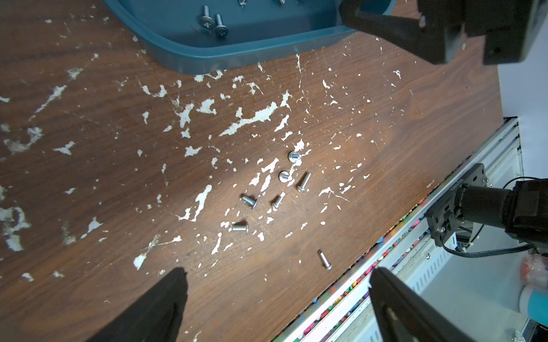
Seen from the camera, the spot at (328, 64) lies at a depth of 232 millimetres.
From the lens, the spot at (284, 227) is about 218 millimetres away.
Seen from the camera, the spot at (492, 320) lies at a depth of 461 millimetres.
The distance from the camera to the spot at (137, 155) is 157 millimetres.
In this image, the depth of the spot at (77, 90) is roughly 140 millimetres.
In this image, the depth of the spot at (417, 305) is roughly 69 millimetres.
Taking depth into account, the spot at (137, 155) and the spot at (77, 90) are 57 millimetres apart.
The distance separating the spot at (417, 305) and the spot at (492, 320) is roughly 682 millimetres.
